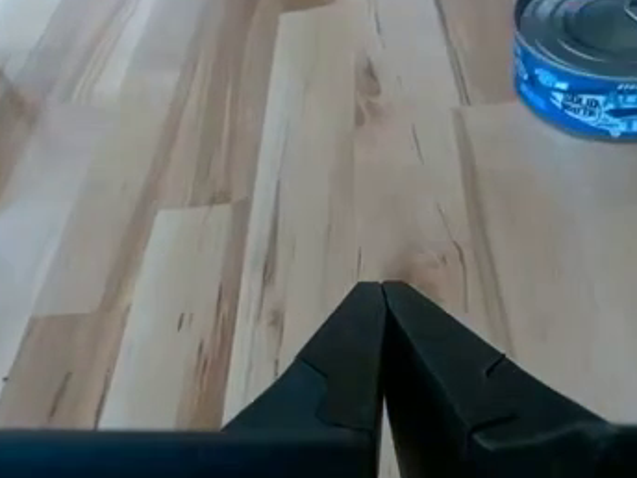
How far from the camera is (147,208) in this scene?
0.268 meters

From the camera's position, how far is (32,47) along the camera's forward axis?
382 millimetres

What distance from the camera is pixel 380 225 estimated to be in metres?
0.235

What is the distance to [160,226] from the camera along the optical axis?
26.0cm

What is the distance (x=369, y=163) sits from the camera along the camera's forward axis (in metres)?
0.257

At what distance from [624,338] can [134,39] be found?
0.313 m

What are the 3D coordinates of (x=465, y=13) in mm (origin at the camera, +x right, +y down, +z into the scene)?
(79, -120, 312)

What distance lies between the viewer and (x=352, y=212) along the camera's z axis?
9.52 inches

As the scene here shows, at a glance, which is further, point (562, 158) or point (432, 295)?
point (562, 158)

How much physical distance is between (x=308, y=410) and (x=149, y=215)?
0.218 metres

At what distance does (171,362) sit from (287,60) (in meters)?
0.175

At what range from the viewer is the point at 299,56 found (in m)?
0.317

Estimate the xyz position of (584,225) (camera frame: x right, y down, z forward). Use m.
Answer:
(0.097, -0.005, 0.216)

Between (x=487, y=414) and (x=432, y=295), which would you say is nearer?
(x=487, y=414)

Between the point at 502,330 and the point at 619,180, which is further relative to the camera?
the point at 619,180

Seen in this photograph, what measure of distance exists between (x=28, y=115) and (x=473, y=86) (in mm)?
241

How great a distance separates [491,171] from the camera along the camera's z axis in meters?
0.240

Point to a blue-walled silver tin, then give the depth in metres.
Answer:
[628,45], 0.217 metres
